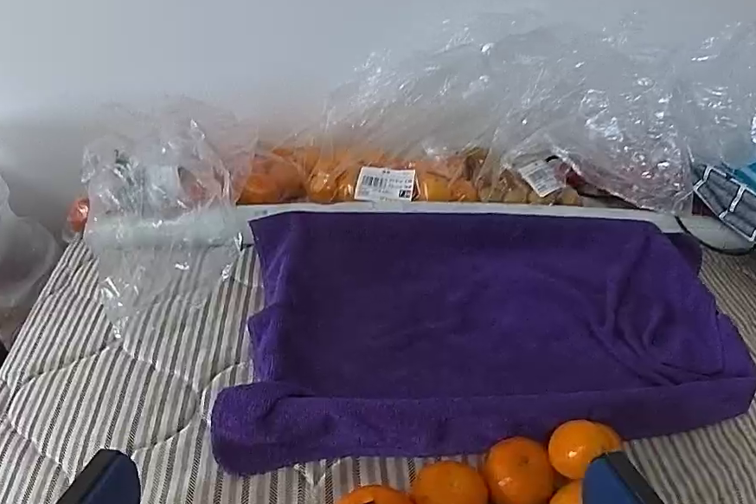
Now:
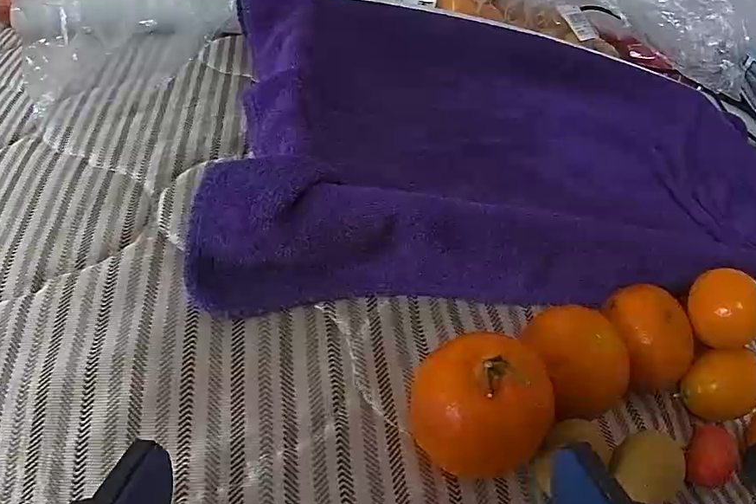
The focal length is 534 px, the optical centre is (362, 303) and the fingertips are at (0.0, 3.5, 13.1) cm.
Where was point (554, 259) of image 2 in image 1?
[446, 426]
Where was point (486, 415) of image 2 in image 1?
out of view
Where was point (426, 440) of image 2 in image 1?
out of view
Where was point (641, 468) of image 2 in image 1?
out of view
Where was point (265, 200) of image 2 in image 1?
[250, 412]
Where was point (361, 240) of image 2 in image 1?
[310, 430]
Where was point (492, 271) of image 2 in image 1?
[404, 438]
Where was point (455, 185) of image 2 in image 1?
[396, 372]
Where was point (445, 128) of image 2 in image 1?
[400, 320]
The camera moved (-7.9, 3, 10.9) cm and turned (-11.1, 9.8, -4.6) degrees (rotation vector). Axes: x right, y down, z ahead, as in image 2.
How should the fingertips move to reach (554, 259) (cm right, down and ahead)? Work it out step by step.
Match in image 1: (446, 426)
Lens distortion: small
Without the rotation = (446, 426) rotated by (11.1, -9.8, 4.6) degrees = (347, 322)
Parallax in x = 347 − 554 = -207 px
Pixels from centre = 347 − 362 = -15 px
Depth = (focal length × move right − pixels from centre × move ahead) / parallax = (534 × (-7.9) − (-15) × 10.9) / (-207) = (-4218.6 − (-163.5)) / (-207) = -4055.1 / (-207) = 19.6 cm
Right of the camera ≈ 7.4 cm
Down from the camera ≈ -1.7 cm
From the fingertips = (right, down, depth) − fingertips = (7.4, -1.7, 19.6) − (0.0, 3.5, 13.1) = (7.4, -5.2, 6.5) cm
If I closed now, would that point be between the fingertips? no
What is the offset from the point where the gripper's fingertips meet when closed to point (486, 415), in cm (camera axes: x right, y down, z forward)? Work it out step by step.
Match in image 1: out of view, so can't triangulate
Depth ≈ 13.4 cm
Right of the camera = (x − centre x) × depth / focal length = (486 − 362) × 13.4 / 534 = 3.1 cm
Down from the camera = (y − centre y) × depth / focal length = (415 − 303) × 13.4 / 534 = 2.8 cm
From the fingertips = (right, down, depth) − fingertips = (3.1, 2.8, 13.4) − (0.0, 3.5, 13.1) = (3.1, -0.7, 0.3) cm
If I closed now, would that point be between the fingertips? maybe
